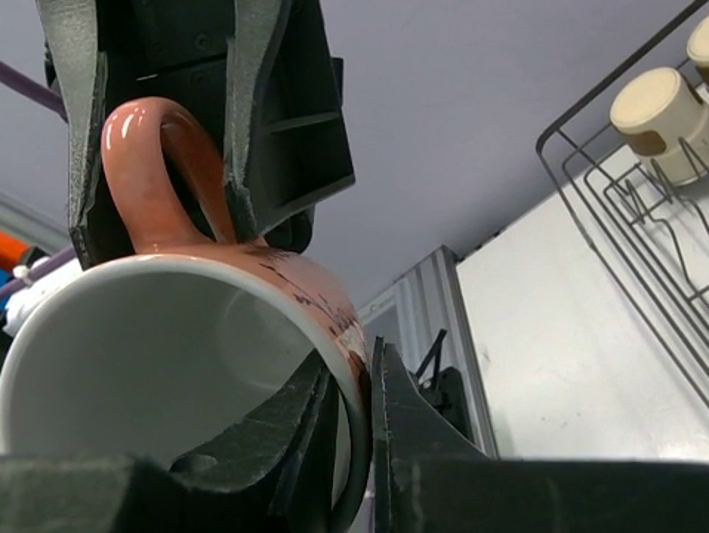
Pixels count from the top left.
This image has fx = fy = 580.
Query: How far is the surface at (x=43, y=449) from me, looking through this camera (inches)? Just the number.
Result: 5.3
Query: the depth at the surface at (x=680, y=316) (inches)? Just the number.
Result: 19.3
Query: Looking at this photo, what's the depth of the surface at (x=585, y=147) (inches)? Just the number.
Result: 26.8
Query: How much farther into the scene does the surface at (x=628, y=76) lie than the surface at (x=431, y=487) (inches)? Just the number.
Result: 23.3
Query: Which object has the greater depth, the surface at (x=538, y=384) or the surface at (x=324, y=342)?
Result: surface at (x=538, y=384)
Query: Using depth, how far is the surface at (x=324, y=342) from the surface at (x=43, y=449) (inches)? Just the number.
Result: 2.8
